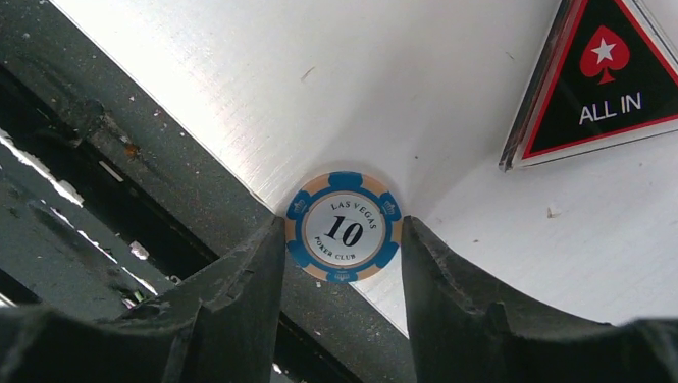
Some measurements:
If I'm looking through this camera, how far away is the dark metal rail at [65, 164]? 14.7 cm
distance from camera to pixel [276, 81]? 13.6 cm
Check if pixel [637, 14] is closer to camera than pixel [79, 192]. yes
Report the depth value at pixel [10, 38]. 13.8 cm
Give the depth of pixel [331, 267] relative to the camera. 15.0 cm
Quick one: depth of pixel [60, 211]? 14.7 cm
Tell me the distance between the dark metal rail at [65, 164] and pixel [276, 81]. 7.7 cm
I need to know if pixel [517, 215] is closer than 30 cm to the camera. yes
